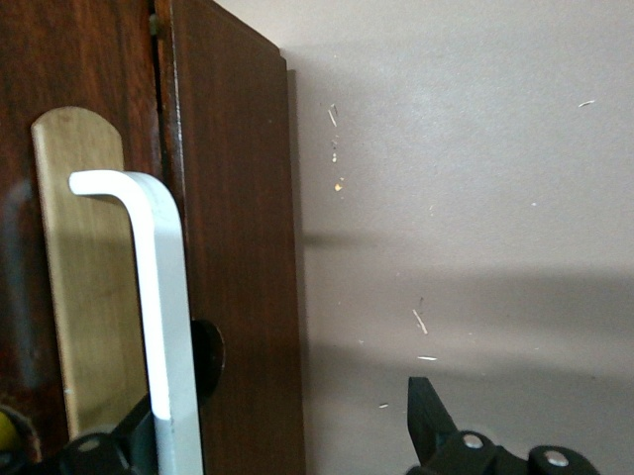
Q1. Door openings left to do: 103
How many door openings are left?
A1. There are 103 door openings left to do.

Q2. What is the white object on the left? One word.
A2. Handle

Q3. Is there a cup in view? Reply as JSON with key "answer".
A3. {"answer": "no"}

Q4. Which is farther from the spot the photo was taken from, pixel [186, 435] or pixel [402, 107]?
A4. pixel [402, 107]

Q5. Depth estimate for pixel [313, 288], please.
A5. ~26.8 cm

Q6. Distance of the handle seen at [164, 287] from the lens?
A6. ~12.0 cm

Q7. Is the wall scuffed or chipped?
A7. Yes, it is.

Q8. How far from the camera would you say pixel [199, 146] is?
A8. ~17.1 cm

